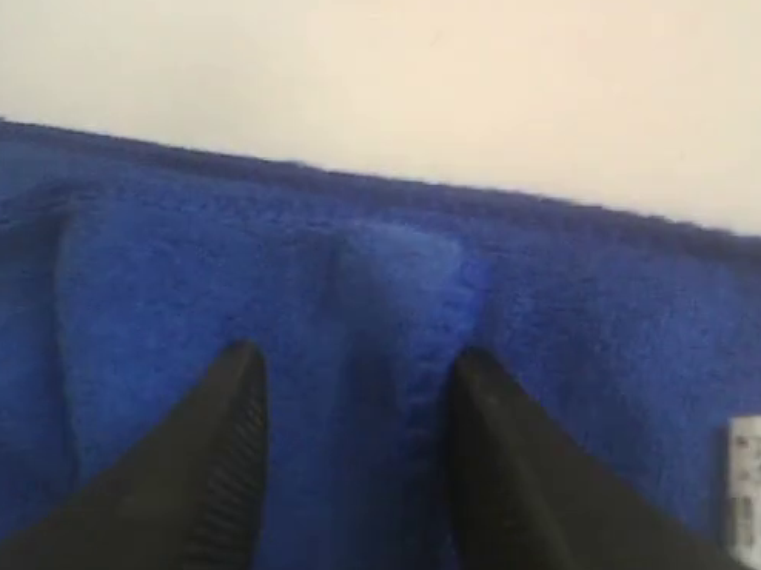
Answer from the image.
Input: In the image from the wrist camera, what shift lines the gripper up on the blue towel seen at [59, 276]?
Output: left 56 millimeters / up 6 millimeters
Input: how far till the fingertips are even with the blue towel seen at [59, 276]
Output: 33 millimeters
